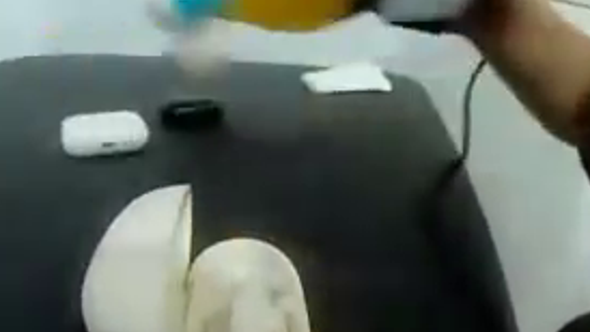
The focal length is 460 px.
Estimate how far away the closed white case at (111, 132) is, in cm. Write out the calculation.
Actual size ≈ 6.0 cm
Endpoints: (60, 137), (148, 130)
Size in the image = √((148 - 60)² + (137 - 130)²) = 88 px
Distance = focal length × actual size / size in the image = 460 × 6.0 / 88 = 31.4 cm
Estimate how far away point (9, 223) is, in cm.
19.7
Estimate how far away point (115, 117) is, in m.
0.309
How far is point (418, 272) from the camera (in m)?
0.169
